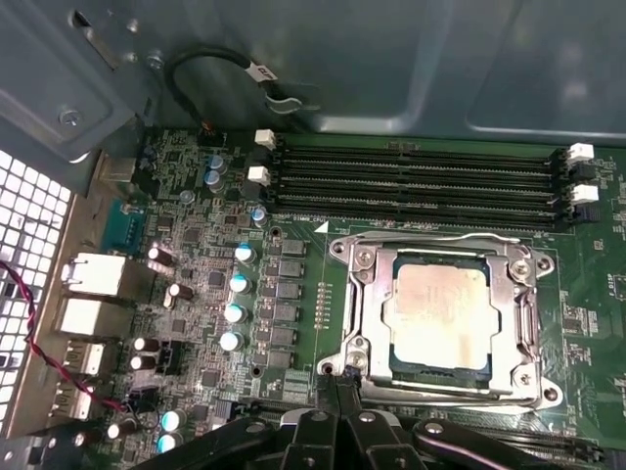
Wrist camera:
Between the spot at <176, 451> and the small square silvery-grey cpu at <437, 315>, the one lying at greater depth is the small square silvery-grey cpu at <437, 315>.
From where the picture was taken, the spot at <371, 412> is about 11.2 cm away.
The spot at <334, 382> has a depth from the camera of 14.7 cm.
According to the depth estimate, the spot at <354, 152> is 20.0 cm from the camera.
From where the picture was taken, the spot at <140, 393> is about 16.7 cm away.
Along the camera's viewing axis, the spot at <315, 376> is 17.4 cm out.
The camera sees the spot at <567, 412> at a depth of 16.1 cm.
